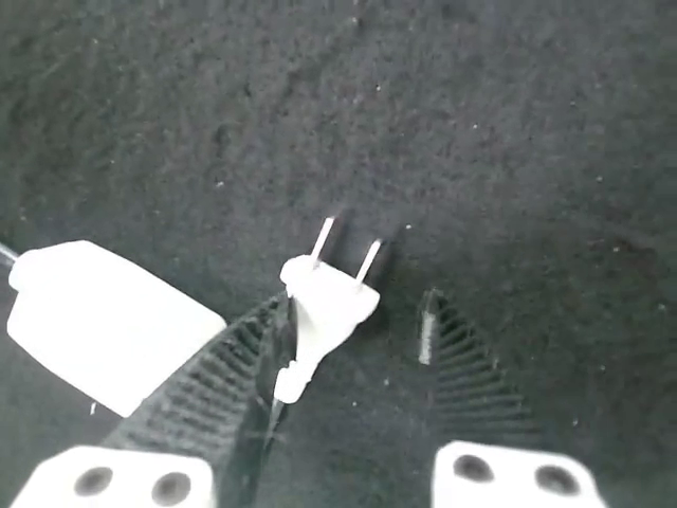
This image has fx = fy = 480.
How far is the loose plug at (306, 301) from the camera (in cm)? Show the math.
Physical size ≈ 2.3 cm
Edges: (280, 279), (347, 337)
Size in pixels = sqrt((347 - 280)^2 + (337 - 279)^2) = 89 px
Depth = focal length * physical size / size in pixels = 480 * 2.3 / 89 = 12.4 cm
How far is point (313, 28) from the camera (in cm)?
11.3
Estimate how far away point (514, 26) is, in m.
0.107
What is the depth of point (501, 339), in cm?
12.0
